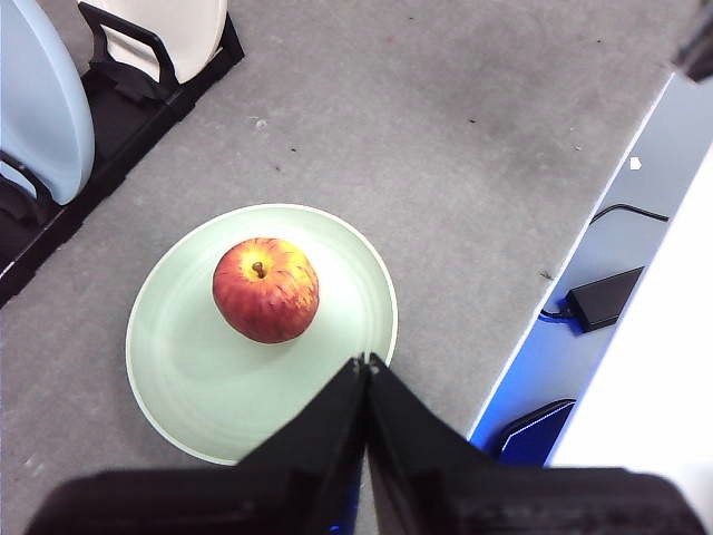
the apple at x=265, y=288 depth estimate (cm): 32.8
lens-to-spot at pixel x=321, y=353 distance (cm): 37.7
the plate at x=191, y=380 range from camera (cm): 37.6
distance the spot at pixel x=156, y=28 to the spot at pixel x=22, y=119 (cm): 14.4
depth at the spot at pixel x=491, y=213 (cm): 41.9
